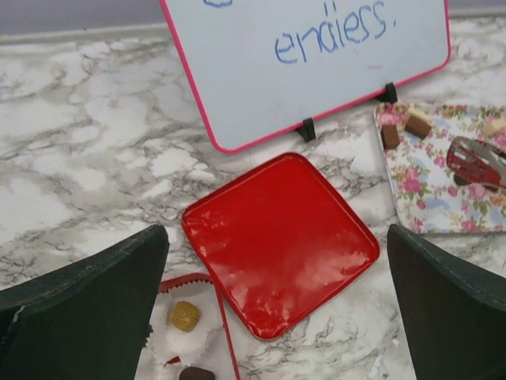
Operator: Cutting the print down the middle and keeping only the left piece, would you still have most of the flower-patterned tray at pixel (440, 207)?
Robot: no
Operator: To tow the flower-patterned tray at pixel (440, 207) further from the centre of the photo, which side of it should the rope be tied to, right or left?
Robot: right
